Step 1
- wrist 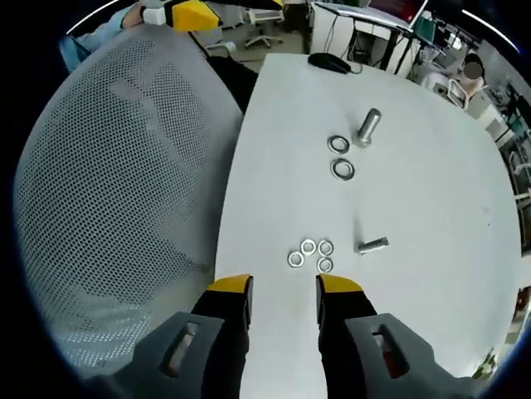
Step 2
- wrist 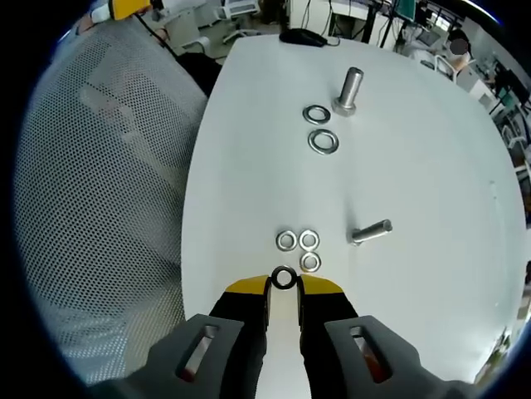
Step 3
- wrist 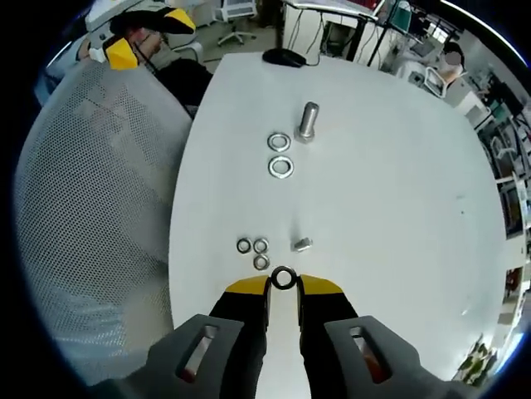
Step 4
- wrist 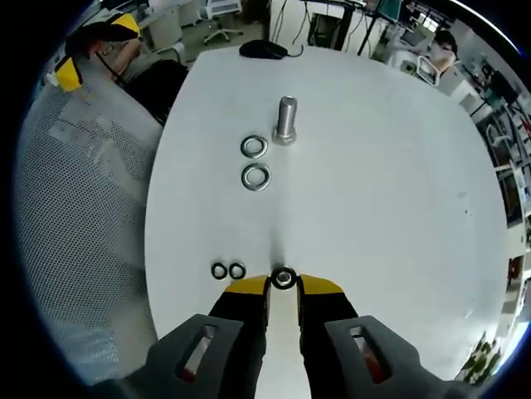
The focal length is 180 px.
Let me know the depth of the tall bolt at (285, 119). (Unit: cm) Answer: 18 centimetres
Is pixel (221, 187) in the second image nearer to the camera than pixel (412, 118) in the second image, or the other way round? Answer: pixel (221, 187) in the second image
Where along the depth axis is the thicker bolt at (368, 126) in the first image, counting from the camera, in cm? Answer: 21 centimetres
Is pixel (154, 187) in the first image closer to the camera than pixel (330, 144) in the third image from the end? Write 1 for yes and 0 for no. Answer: 1
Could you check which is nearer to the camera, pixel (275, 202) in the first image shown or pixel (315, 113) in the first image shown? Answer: pixel (275, 202) in the first image shown
